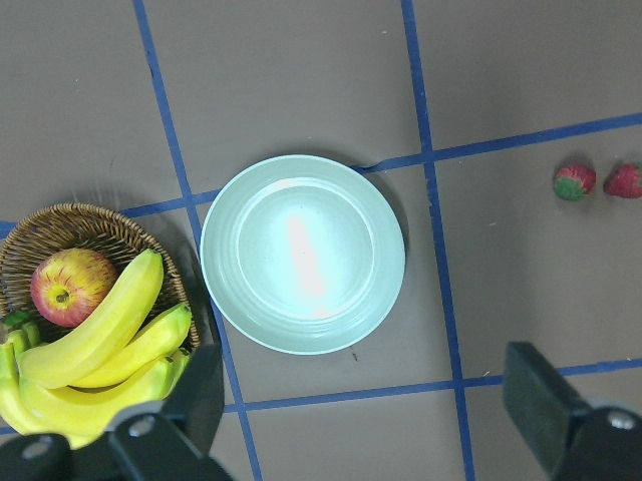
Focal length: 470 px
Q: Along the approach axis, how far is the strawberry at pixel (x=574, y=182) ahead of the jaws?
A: 25.6 centimeters or so.
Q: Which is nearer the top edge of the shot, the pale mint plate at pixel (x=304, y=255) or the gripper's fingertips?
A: The pale mint plate at pixel (x=304, y=255) is nearer the top of the shot than the gripper's fingertips.
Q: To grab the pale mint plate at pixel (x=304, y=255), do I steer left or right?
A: Left, that's it.
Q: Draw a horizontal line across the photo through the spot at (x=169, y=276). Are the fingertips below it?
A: Yes.
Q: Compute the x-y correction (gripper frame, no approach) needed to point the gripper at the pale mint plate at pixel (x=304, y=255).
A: Move the gripper 4.2 centimeters to the left and 4.0 centimeters down.
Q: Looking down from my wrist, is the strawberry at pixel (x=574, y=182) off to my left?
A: no
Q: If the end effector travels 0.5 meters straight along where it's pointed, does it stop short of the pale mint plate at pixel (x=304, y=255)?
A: no
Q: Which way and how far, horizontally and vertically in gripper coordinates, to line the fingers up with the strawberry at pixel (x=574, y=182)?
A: The in-plane displacement from the gripper axis to the strawberry at pixel (x=574, y=182) amounts to 19.1 centimeters to the right and 3.6 centimeters up.
